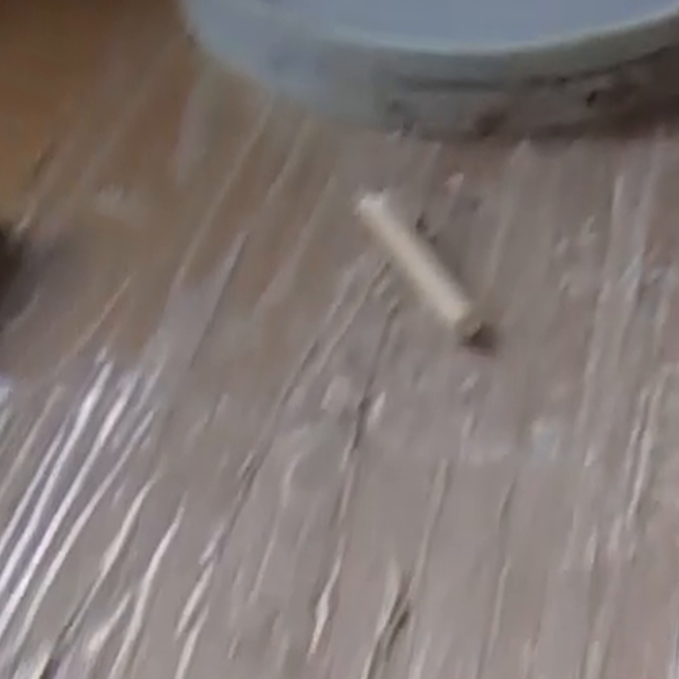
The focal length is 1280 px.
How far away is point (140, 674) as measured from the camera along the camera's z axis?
1.262ft

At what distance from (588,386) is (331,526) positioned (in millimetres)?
104

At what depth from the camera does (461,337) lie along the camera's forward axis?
459 millimetres

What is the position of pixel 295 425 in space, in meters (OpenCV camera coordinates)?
(-0.015, 0.030, 0.448)

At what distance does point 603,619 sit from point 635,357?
4.25 inches

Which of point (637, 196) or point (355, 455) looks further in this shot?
point (637, 196)

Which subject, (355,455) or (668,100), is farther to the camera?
(668,100)

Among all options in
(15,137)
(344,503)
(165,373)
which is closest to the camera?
(344,503)

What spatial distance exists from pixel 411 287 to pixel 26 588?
17.6cm

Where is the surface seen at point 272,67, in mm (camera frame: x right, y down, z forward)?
(-28, -117, 567)

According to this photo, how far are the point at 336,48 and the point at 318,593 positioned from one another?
24.4cm

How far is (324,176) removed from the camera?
0.54 meters

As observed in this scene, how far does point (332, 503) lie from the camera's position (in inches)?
16.63

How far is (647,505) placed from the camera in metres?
0.40

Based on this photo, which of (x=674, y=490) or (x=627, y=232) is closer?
(x=674, y=490)

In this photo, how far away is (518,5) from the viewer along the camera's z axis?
2.521 ft

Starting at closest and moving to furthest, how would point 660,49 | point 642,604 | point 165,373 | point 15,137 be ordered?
point 642,604 → point 165,373 → point 660,49 → point 15,137

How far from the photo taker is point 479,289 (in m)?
0.47

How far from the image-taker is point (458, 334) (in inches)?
18.10

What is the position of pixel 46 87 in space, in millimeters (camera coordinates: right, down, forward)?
(-175, -150, 797)

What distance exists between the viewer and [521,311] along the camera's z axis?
46.9 cm

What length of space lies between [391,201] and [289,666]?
0.20 m

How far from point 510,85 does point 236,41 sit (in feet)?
0.41
